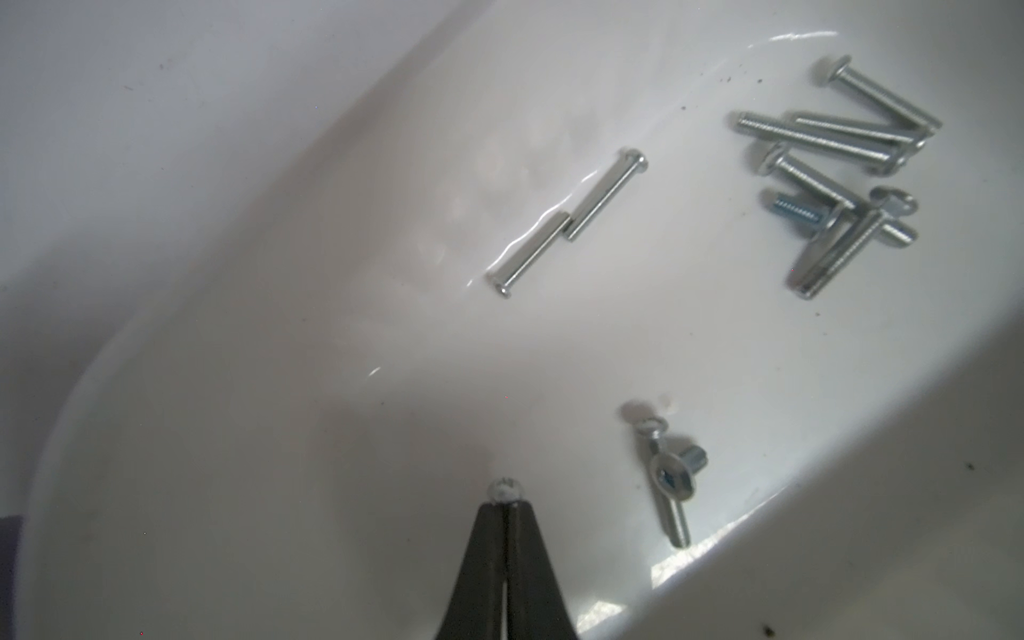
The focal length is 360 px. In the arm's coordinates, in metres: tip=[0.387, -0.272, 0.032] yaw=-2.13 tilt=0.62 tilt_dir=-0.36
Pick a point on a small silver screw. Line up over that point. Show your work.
Small silver screw: at (894, 203)
Going straight down, the gripper lands at: (513, 493)
Offset right in the image ≈ 0.111 m
Offset up in the image ≈ 0.080 m
Image right, in the arm's axes = (cos(yaw), sin(yaw)) = (cos(-2.13), sin(-2.13)) = (-0.531, -0.848)
Image up, in the arm's axes = (-sin(yaw), cos(yaw)) = (0.848, -0.531)
Move = offset right × image right + offset up × image up = 0.111 × (-0.531, -0.848) + 0.080 × (0.848, -0.531) = (0.009, -0.137) m
Target = tip + move = (0.387, -0.272) + (0.009, -0.137) = (0.396, -0.409) m
Length of the move = √(0.009² + (-0.137)²) = 0.137 m
Already lined up (within 0.02 m)? 0.137 ≥ 0.02, so no
